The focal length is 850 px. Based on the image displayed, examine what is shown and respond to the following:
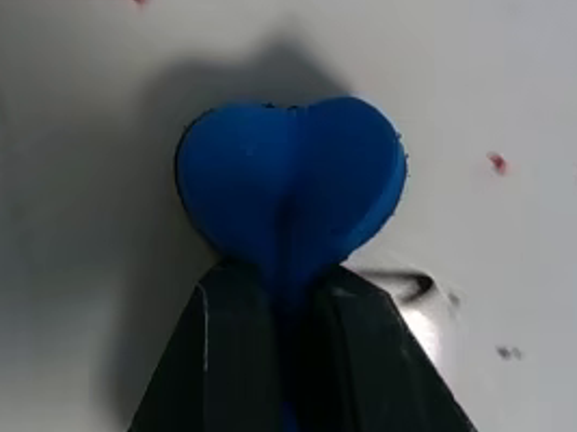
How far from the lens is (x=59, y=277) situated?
0.417 ft

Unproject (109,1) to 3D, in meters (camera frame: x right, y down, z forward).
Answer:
(-0.025, -0.030, 0.118)

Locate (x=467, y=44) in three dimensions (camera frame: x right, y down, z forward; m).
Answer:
(0.027, -0.026, 0.134)

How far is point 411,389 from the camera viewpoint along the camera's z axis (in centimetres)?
9.4

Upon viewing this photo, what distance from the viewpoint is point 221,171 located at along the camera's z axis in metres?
0.119

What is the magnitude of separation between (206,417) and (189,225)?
1.98 inches

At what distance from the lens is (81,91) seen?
0.396 feet

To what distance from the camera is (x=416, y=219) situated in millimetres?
141

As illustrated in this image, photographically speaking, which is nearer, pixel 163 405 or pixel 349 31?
pixel 163 405

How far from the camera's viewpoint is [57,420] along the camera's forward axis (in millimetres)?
132

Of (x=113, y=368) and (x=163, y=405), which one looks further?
(x=113, y=368)

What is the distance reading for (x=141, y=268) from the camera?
0.131 metres

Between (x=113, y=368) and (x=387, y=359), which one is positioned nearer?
(x=387, y=359)

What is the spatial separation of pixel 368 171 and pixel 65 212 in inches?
1.78

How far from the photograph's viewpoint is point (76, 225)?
4.96 inches

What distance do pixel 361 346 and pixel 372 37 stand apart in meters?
0.052

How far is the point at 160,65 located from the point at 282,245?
0.105 feet

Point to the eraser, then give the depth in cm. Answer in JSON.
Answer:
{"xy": [290, 193], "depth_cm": 11.8}
